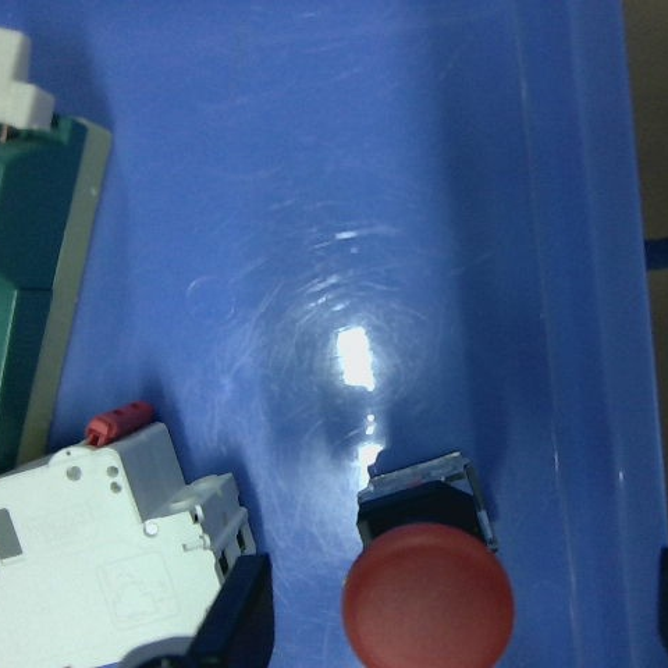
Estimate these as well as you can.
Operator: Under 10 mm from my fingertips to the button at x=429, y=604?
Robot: no
